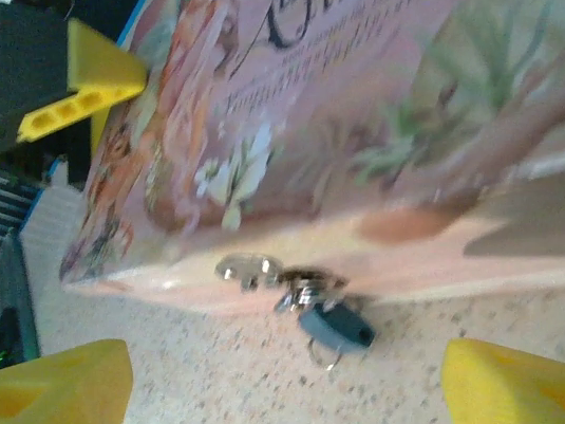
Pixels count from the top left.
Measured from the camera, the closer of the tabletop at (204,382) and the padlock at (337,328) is the padlock.
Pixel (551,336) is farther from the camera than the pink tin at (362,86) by 2.9 cm.
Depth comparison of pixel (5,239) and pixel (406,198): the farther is pixel (5,239).
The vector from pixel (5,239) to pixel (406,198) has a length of 75.2 cm.
